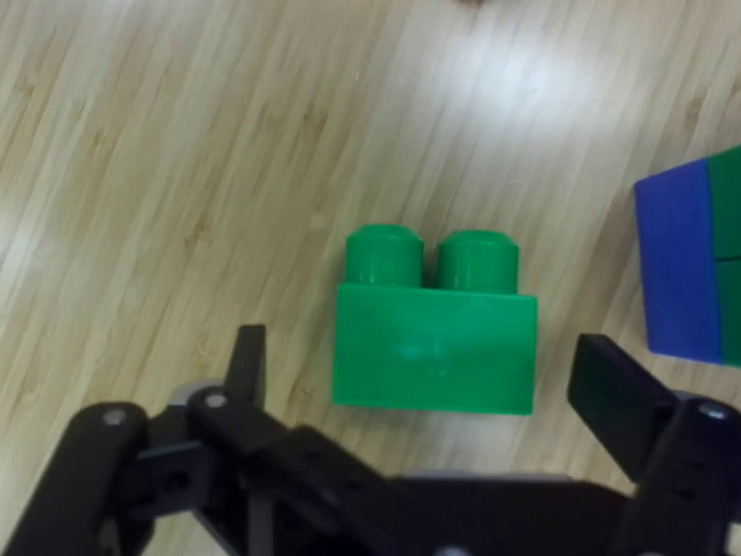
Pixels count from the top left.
What's the distance from my viewpoint to the blue brick near column 672, row 191? A rough figure will do.
Estimated at 7 inches.

Is the breadth of the thick green block near column 435, row 346 smaller than 3 inches?
Yes.

